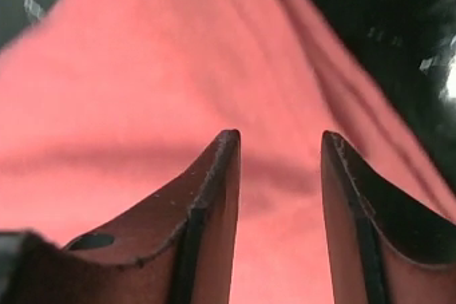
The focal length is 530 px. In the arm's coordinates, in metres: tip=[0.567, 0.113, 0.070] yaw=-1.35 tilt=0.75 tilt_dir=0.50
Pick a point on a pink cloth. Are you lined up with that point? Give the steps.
Pink cloth: pixel (189, 38)
Going straight down, the gripper lands at: (313, 107)
Gap right in the picture: about -0.046 m
Gap up in the picture: about 0.026 m
Picture right, in the arm's axes = (cos(yaw), sin(yaw)) = (cos(-1.35), sin(-1.35)) = (0.219, -0.976)
Picture up, in the arm's axes = (-sin(yaw), cos(yaw)) = (0.976, 0.219)
Move = gap right * picture right + gap up * picture up = -0.046 * (0.219, -0.976) + 0.026 * (0.976, 0.219) = (0.015, 0.051) m
Goal = tip + move = (0.567, 0.113) + (0.015, 0.051) = (0.582, 0.164) m
Distance to move = sqrt(0.015^2 + 0.051^2) = 0.053 m
Lined up (within 0.02 m)? 0.053 >= 0.02, so no
